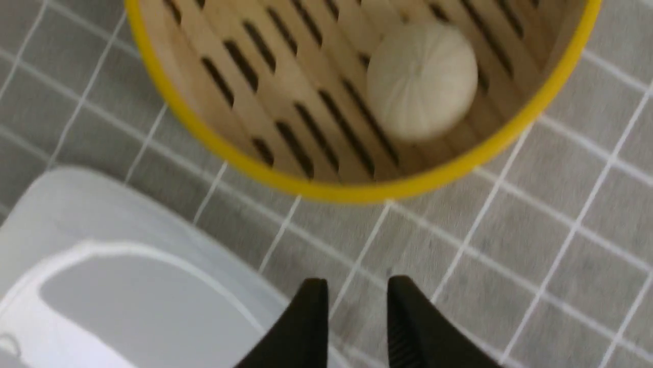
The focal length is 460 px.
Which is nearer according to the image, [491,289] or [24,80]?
[491,289]

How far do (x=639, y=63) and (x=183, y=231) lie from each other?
11.05 inches

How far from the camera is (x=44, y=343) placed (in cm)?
28.6

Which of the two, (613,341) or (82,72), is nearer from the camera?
(613,341)

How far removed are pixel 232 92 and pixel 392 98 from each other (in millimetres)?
95

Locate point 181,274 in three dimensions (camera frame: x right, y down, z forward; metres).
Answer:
(-0.094, 0.050, 0.281)

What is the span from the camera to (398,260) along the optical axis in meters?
0.277

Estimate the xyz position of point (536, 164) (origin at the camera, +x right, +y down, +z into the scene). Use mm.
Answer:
(116, -16, 269)

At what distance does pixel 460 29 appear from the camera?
251 millimetres

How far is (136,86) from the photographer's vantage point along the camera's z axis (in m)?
0.297

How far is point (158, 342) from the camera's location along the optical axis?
28.2 cm

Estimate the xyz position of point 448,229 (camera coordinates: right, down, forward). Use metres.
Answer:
(0.066, 0.022, 0.274)

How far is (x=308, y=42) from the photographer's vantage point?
0.842ft

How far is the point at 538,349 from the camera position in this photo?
0.268 m

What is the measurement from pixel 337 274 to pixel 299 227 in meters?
0.037

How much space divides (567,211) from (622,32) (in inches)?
4.19

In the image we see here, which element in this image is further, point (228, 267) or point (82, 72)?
point (82, 72)

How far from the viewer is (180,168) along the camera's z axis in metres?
0.293

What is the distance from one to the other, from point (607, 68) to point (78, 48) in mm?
325

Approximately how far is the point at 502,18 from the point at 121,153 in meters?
0.241

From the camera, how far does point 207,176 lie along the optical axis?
11.47 inches
